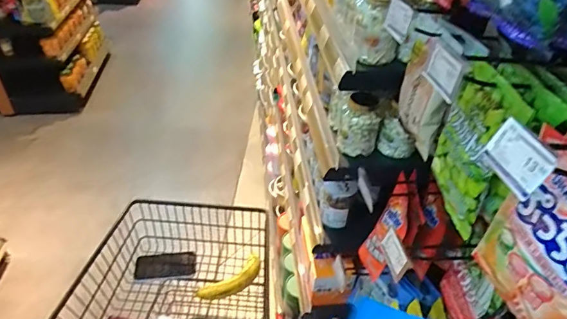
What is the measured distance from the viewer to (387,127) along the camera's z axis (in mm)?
861

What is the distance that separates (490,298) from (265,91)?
2.12 meters

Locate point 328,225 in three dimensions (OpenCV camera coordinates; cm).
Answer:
(11.4, 16.8, 103.2)

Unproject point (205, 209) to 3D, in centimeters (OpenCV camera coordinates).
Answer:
(-20.3, 13.0, 105.2)

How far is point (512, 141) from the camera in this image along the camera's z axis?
1.118 feet

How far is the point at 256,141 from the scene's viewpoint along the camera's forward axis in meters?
2.53

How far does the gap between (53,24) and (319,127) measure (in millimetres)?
2194

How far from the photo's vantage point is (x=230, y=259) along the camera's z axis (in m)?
1.10

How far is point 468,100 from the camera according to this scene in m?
0.53

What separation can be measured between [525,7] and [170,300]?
97.6 centimetres

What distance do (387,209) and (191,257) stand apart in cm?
55.9

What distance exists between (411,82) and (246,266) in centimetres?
65.4

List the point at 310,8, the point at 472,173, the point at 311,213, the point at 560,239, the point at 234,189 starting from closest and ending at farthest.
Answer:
the point at 560,239, the point at 472,173, the point at 310,8, the point at 311,213, the point at 234,189

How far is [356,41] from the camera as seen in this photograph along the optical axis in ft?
2.36

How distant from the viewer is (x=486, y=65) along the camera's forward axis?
497mm

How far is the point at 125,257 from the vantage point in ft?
3.45

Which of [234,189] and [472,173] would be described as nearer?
[472,173]

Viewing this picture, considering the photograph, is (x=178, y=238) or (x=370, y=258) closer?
(x=370, y=258)

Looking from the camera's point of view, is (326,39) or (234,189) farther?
(234,189)

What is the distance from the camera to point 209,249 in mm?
1108

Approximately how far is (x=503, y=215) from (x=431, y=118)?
20.3 centimetres

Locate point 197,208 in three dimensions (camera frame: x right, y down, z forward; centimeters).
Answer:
(-22.4, 12.7, 104.6)

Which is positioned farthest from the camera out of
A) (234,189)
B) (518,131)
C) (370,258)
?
(234,189)
